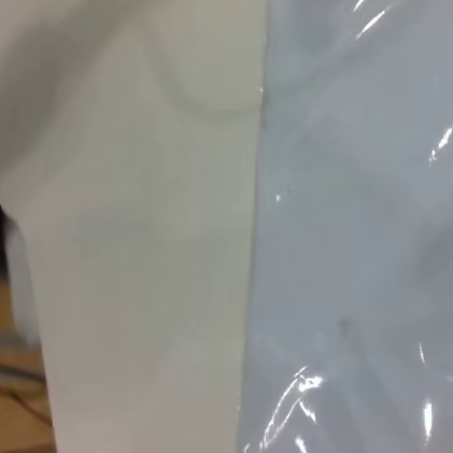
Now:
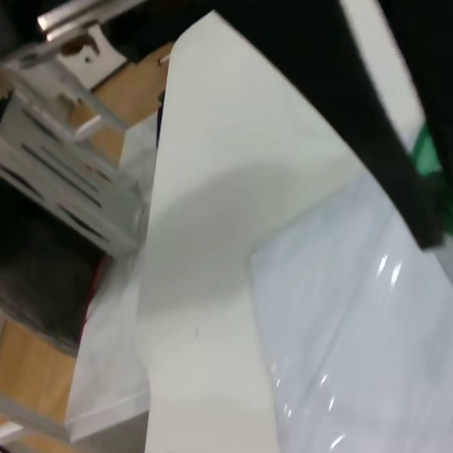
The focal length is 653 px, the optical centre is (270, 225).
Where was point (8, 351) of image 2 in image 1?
out of view
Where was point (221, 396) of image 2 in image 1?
[84, 206]
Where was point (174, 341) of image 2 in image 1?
[37, 179]
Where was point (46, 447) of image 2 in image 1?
[14, 352]
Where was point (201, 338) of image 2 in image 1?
[57, 166]
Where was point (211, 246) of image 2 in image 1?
[46, 82]
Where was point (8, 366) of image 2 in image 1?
out of view
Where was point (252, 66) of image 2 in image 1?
out of view
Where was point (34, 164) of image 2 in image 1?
out of view
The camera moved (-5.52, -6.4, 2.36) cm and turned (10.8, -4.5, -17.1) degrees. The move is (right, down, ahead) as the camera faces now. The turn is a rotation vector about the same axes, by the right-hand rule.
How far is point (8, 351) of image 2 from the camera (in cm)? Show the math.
Match in image 1: out of view, so can't triangulate
Estimated depth: about 215.2 cm
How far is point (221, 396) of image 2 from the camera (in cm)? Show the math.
Match in image 1: (84, 206)
Lens distortion: small
Without the rotation = (84, 206) rotated by (-10.8, 4.5, 17.1) degrees = (132, 281)
Shift in y = 281 - 396 = -115 px
Pixels from centre = 281 - 225 = 56 px
Depth = (focal length * move down - pixels from centre * move ahead) / shift = (653 * (-6.4) - 56 * 2.36) / (-115) = (-4179.2 - 132.16) / (-115) = -4311.36 / (-115) = 37.5 cm
